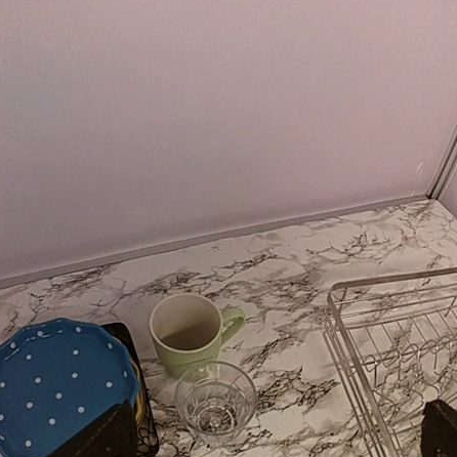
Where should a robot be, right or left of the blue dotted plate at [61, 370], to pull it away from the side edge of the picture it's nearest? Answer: right
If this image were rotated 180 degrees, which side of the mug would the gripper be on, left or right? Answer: left
